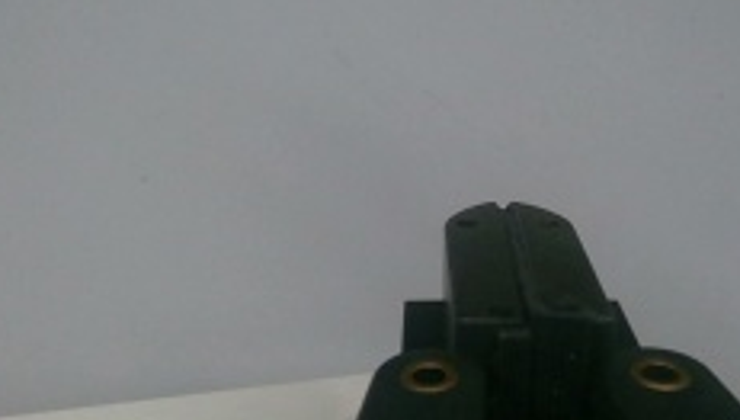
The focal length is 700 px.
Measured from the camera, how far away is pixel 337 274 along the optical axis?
20.3 cm

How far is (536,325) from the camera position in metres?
0.071

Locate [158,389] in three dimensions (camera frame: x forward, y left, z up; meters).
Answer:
(0.188, 0.055, -0.047)

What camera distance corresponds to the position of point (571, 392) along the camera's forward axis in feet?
0.236

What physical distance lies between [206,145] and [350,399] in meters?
0.112

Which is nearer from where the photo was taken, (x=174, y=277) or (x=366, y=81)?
(x=174, y=277)

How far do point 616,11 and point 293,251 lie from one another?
153 mm

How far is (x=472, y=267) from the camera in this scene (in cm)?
8.2

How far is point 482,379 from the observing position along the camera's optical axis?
68 mm

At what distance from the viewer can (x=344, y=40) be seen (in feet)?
0.834

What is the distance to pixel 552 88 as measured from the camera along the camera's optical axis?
237mm

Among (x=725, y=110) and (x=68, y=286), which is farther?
(x=725, y=110)

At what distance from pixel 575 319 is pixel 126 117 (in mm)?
201

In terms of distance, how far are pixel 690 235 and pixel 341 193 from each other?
10.7 cm

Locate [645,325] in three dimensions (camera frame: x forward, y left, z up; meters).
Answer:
(0.190, -0.078, -0.033)

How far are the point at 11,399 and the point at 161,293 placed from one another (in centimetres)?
4.5

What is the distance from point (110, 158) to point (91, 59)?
0.047 metres

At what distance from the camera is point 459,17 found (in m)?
0.258

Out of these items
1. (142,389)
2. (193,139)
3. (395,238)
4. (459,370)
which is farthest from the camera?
(193,139)

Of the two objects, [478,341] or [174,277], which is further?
[174,277]

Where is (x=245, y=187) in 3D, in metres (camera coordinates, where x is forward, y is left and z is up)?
(0.221, 0.038, 0.007)

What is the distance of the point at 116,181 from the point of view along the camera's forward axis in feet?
0.737

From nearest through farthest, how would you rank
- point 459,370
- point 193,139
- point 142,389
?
point 459,370, point 142,389, point 193,139
